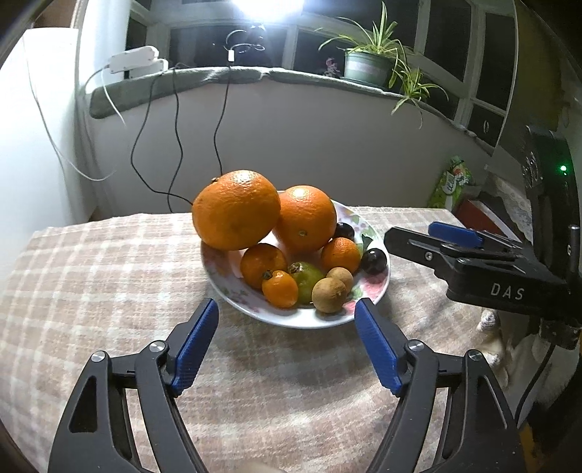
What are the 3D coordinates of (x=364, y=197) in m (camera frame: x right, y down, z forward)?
(0.253, -0.147, 0.700)

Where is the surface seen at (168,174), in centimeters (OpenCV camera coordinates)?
(-28.6, -16.2, 46.7)

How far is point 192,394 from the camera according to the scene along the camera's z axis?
0.121 metres

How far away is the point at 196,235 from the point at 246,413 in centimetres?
19.5

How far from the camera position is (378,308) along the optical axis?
0.647ft

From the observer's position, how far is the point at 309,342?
0.548 ft

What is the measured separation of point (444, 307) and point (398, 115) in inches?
22.30

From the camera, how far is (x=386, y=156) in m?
0.610

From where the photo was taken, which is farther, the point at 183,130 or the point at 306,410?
the point at 183,130

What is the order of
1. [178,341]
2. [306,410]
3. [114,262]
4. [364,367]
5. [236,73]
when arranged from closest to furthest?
[178,341] → [306,410] → [364,367] → [114,262] → [236,73]

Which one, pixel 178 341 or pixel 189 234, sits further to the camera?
pixel 189 234

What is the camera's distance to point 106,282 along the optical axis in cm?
17.3

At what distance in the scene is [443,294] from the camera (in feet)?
0.706

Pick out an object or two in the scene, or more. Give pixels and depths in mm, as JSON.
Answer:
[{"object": "green fruit", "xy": [309, 278], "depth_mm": 174}, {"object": "floral white plate", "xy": [378, 287], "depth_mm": 176}, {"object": "checked tablecloth", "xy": [109, 276], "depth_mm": 179}, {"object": "potted plant", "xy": [367, 65], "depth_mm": 453}]

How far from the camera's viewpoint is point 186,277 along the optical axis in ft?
0.653

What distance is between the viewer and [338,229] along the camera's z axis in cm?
22.6

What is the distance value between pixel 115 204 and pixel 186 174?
233 mm
